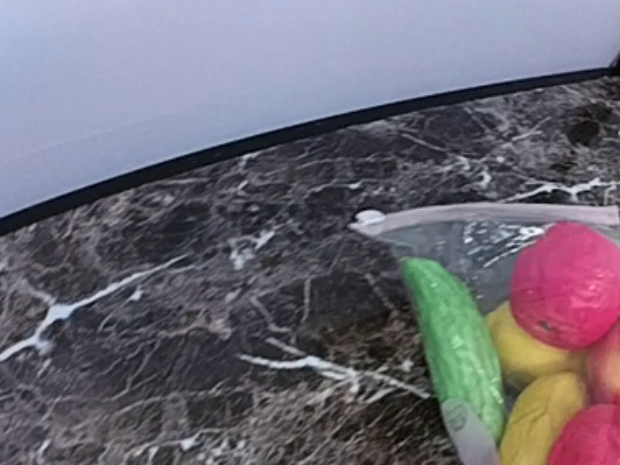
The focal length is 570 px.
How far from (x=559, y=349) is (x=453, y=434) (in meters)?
0.09

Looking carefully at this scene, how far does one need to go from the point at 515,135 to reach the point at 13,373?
0.51m

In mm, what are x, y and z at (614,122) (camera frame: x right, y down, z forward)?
(368, -145, 616)

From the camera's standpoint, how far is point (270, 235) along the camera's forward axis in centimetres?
42.7

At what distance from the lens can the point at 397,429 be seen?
0.34m

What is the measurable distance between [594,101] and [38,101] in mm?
615

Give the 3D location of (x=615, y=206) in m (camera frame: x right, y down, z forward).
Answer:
(0.310, -0.033, 0.518)

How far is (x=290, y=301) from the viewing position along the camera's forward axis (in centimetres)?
39.3

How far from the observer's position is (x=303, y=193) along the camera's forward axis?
0.46 meters

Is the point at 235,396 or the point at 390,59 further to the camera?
the point at 390,59

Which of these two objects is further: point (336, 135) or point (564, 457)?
point (336, 135)

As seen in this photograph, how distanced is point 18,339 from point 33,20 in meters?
0.21

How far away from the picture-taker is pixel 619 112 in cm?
63.4

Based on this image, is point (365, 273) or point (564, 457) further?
point (365, 273)

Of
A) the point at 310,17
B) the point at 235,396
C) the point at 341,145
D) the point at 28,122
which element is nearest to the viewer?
the point at 235,396

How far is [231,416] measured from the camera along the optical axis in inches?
13.22

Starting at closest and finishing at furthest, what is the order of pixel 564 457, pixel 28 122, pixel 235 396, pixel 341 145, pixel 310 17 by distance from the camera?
pixel 564 457 < pixel 235 396 < pixel 28 122 < pixel 310 17 < pixel 341 145

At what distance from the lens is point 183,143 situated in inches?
18.52

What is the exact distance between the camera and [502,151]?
53.5cm

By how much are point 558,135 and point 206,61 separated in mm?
382

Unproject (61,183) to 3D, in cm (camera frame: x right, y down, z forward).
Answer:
(-20.1, -4.3, 42.9)

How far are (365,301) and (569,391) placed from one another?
0.16 m

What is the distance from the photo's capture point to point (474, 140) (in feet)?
1.77
